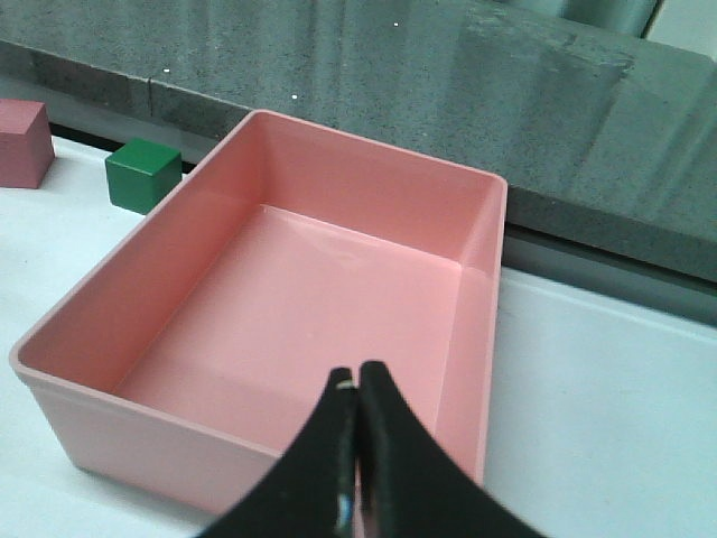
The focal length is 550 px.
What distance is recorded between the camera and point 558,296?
0.539 metres

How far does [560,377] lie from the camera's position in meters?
0.461

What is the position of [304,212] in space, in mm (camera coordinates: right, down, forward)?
(-51, -44, 555)

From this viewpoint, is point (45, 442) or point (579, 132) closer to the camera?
point (45, 442)

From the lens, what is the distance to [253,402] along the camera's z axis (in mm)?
385

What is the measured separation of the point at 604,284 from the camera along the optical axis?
0.548m

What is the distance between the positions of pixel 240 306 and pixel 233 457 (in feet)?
0.631

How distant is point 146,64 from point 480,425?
46.8 centimetres

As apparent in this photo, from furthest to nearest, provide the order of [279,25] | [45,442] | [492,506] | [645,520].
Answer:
[279,25]
[645,520]
[45,442]
[492,506]

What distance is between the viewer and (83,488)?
328mm

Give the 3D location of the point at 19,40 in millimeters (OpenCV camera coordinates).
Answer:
(-325, -209, 539)

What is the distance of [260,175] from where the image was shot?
53.8 centimetres

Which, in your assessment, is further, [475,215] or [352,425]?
[475,215]

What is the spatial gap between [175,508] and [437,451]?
0.982 ft

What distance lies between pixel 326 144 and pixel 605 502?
14.09 inches

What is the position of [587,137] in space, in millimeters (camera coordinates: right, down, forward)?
(257, -131, 614)

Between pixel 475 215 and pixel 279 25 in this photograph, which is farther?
pixel 279 25

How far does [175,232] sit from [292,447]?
1.129 ft

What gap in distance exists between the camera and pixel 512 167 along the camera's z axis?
1.734ft

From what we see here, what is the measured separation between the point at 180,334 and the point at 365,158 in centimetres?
22.2

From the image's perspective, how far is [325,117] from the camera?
21.33 inches

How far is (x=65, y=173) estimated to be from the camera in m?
0.545

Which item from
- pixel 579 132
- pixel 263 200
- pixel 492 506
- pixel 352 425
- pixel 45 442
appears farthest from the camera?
pixel 579 132
